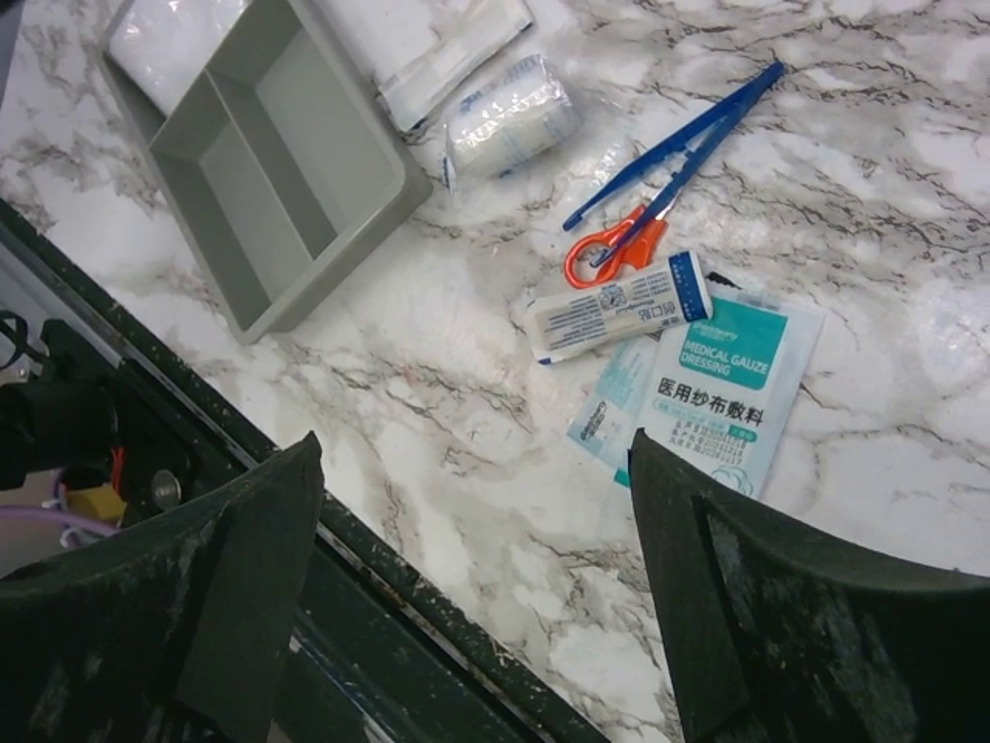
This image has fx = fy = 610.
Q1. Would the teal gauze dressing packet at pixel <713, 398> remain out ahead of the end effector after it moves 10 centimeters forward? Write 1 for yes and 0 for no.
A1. 0

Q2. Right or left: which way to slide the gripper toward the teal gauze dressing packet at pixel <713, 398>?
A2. Right.

